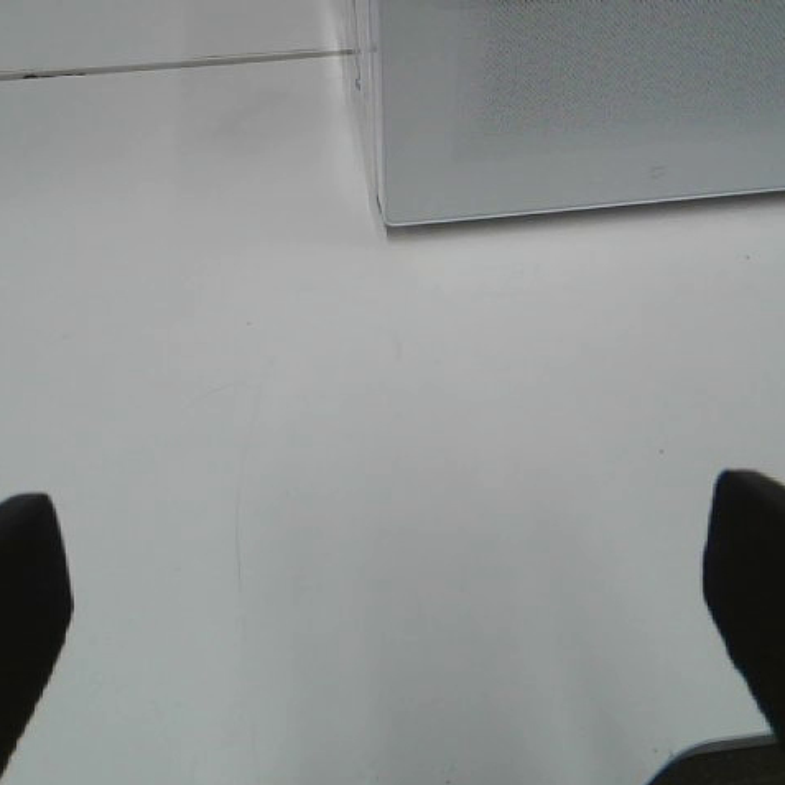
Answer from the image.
the microwave seen at (641, 107) vertical alignment error from the tool axis, hand camera: Up 0.039 meters.
the microwave seen at (641, 107) left/right from fingers: Right 0.159 meters.
end effector to the microwave seen at (641, 107) axial: 0.414 meters.
